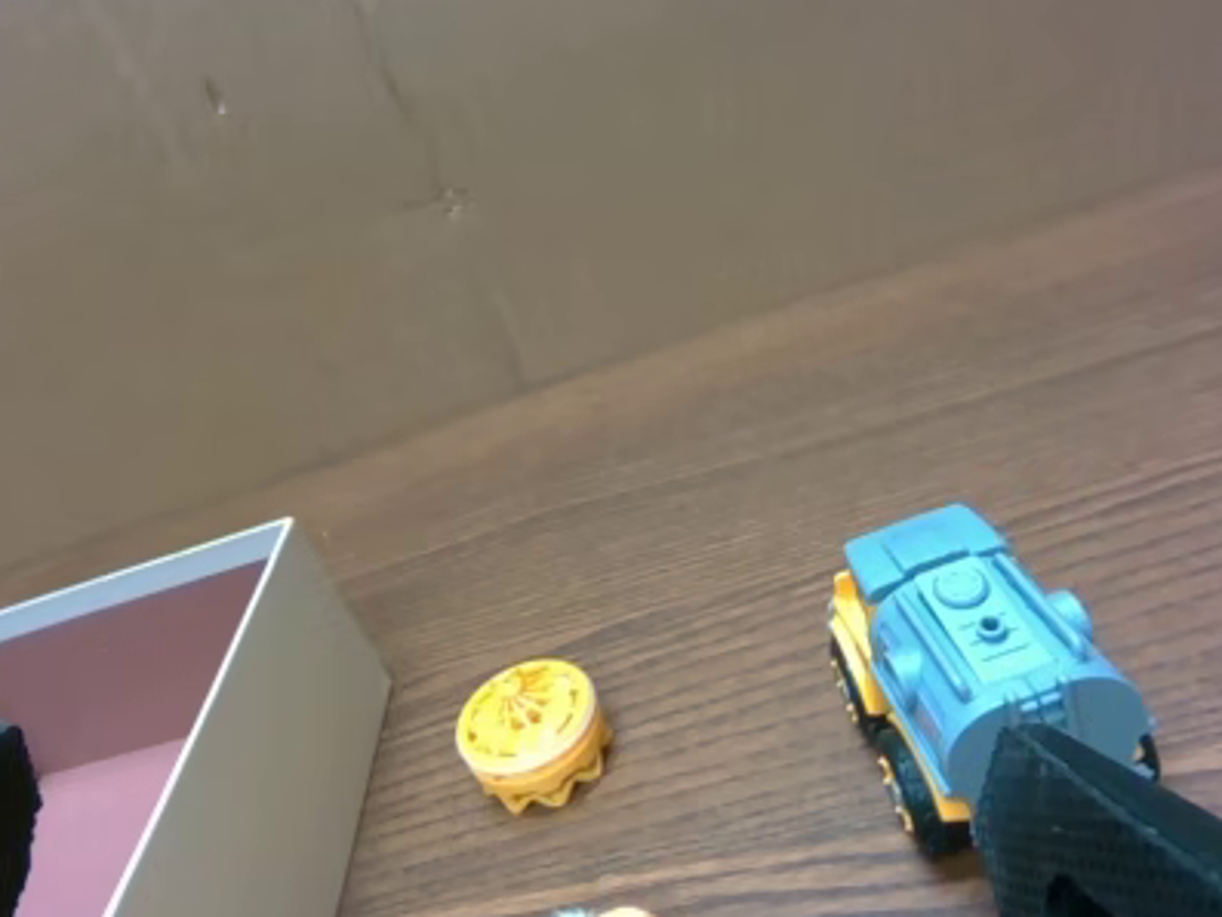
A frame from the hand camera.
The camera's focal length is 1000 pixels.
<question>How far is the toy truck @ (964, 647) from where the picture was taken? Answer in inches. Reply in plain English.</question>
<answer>Seen from the camera, the toy truck @ (964, 647) lies at a depth of 9.4 in.</answer>
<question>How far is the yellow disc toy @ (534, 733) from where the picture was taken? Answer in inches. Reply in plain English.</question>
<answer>Seen from the camera, the yellow disc toy @ (534, 733) lies at a depth of 13.4 in.</answer>
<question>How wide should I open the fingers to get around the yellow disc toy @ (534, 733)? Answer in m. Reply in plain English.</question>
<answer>The real width of the yellow disc toy @ (534, 733) is roughly 0.049 m.</answer>
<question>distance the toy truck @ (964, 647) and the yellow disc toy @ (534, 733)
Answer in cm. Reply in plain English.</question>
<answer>Taking depth into account, the toy truck @ (964, 647) and the yellow disc toy @ (534, 733) are 15.1 cm apart.</answer>
